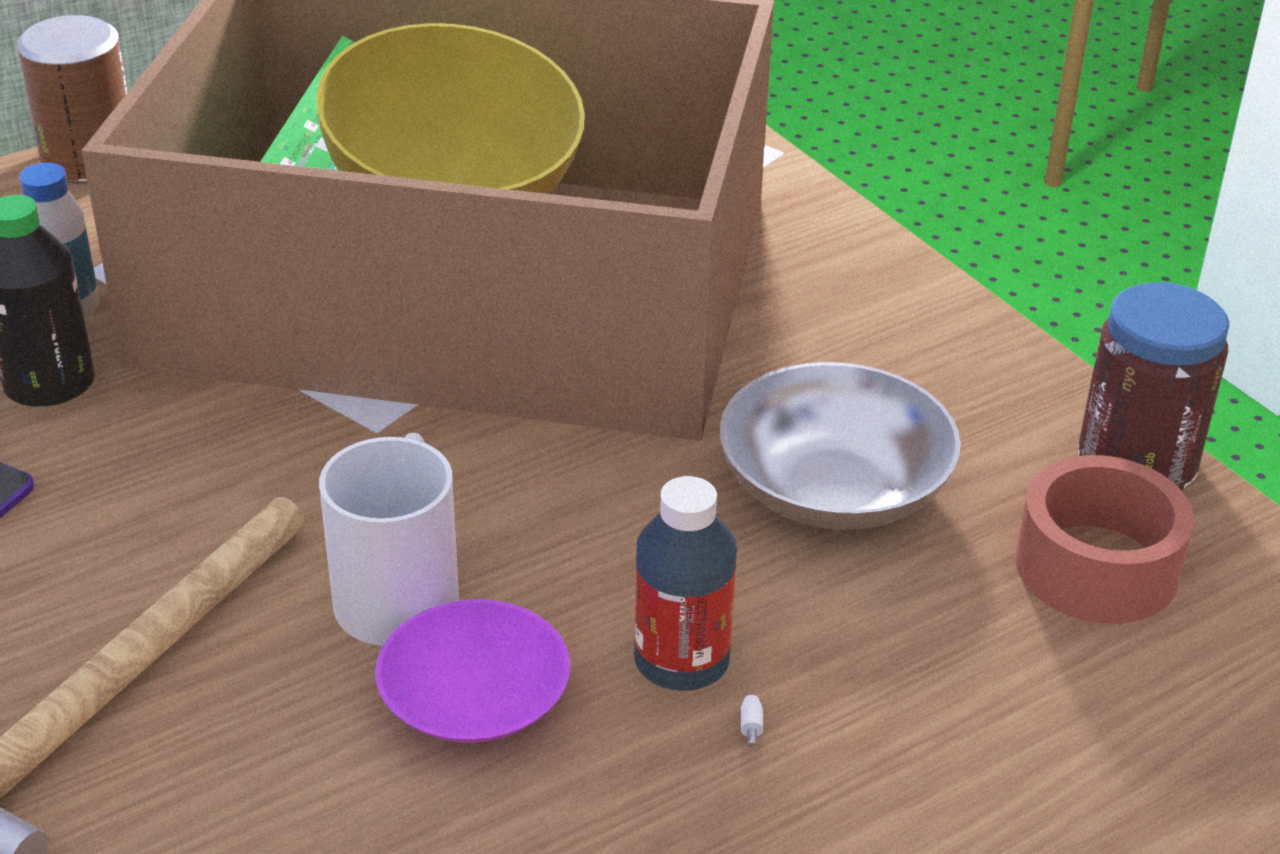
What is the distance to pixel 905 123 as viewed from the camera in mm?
3253

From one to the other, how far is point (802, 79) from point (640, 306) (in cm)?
222.6

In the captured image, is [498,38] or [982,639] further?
[498,38]

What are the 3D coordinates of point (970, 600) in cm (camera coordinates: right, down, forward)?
(19.7, 10.4, 116.4)

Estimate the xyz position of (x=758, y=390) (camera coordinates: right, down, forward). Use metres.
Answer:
(0.077, -0.024, 1.264)

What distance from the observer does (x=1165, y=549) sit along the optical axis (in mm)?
1130

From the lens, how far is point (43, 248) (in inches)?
48.92

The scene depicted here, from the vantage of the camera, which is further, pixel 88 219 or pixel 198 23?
pixel 88 219

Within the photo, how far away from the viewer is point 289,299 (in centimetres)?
126.7

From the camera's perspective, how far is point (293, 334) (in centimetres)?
128.5

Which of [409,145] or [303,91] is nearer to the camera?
[409,145]

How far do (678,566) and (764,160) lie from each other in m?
0.59

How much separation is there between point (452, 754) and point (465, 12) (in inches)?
24.32

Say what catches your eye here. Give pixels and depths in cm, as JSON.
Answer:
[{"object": "bottle", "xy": [684, 589], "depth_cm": 105.3}]

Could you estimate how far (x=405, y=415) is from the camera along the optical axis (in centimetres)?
129.4

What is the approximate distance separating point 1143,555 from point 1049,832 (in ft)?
0.61

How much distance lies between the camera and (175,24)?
1.75 meters

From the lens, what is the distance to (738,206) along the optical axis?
133.0cm
